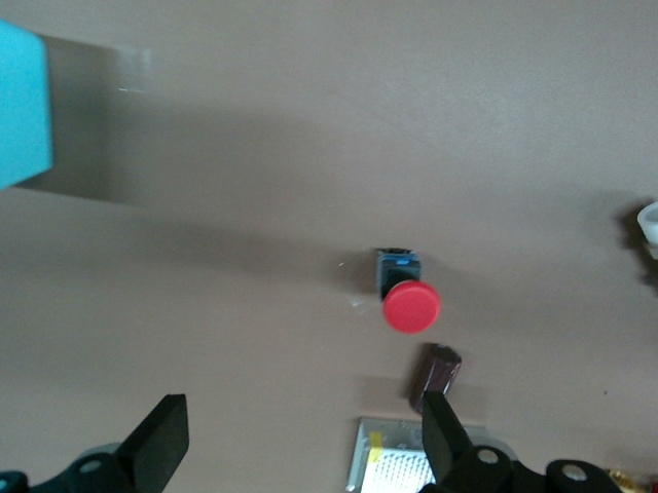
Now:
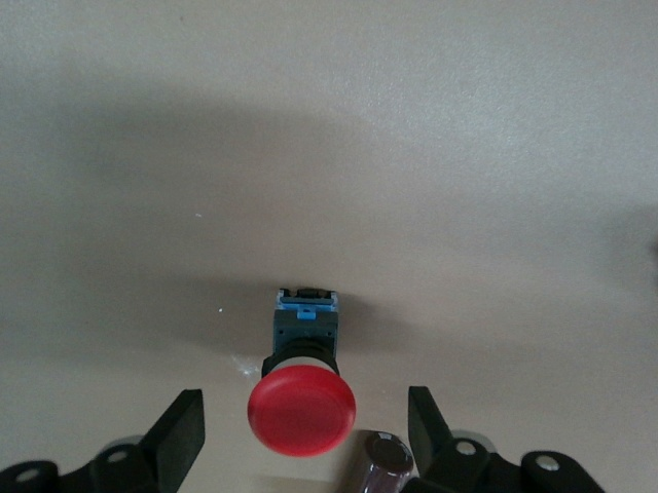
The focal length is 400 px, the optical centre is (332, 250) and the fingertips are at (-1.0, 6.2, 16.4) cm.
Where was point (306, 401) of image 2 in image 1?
[417, 298]
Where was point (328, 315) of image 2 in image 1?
[414, 262]
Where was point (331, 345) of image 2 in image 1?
[417, 279]
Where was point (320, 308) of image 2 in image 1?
[408, 258]
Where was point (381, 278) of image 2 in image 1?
[440, 241]
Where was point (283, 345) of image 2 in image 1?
[391, 278]
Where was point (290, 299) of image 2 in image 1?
[388, 254]
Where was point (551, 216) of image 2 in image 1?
[546, 199]
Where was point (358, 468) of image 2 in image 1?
[425, 365]
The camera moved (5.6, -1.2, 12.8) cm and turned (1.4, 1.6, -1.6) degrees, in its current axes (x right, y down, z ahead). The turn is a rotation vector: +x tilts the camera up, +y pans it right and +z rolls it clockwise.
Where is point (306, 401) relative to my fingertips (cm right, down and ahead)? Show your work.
Match in image 1: (417, 298)
Lens distortion: small
Corrected for the turn = (417, 298) rotated by (-1.4, -1.6, 1.6) degrees = (404, 310)
Shift in x = 404 - 306 = 98 px
Pixels from centre = 404 - 332 = 72 px
Depth = (focal length * move right - pixels from centre * move ahead) / shift = (400 * 5.6 - 72 * 12.8) / 98 = (2240 - 921.6) / 98 = 1318.4 / 98 = 13.5 cm
Right of the camera = (x - centre x) * depth / focal length = (306 - 332) * 13.5 / 400 = -0.9 cm
Down from the camera = (y - centre y) * depth / focal length = (401 - 250) * 13.5 / 400 = 5.1 cm
From the fingertips = (right, down, depth) - fingertips = (-0.9, 5.1, 13.5) - (-1.0, 6.2, 16.4) = (0.1, -1.1, -2.9) cm
Between the fingers? maybe
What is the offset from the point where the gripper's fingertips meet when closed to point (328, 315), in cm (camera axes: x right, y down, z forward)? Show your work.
Match in image 1: (414, 262)
Lens distortion: small
Corrected for the turn = (414, 262) rotated by (-1.4, -1.6, 1.6) degrees = (402, 274)
Shift in x = 402 - 328 = 74 px
Pixels from centre = 402 - 332 = 70 px
Depth = (focal length * move right - pixels from centre * move ahead) / shift = (400 * 5.6 - 70 * 12.8) / 74 = (2240 - 896) / 74 = 1344 / 74 = 18.2 cm
Right of the camera = (x - centre x) * depth / focal length = (328 - 332) * 18.2 / 400 = -0.2 cm
Down from the camera = (y - centre y) * depth / focal length = (315 - 250) * 18.2 / 400 = 3.0 cm
From the fingertips = (right, down, depth) - fingertips = (-0.2, 3.0, 18.2) - (-1.0, 6.2, 16.4) = (0.8, -3.2, 1.8) cm
Between the fingers? no
